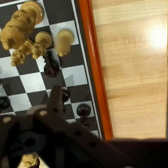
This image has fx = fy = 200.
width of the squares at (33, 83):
40 mm
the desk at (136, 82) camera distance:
385 mm
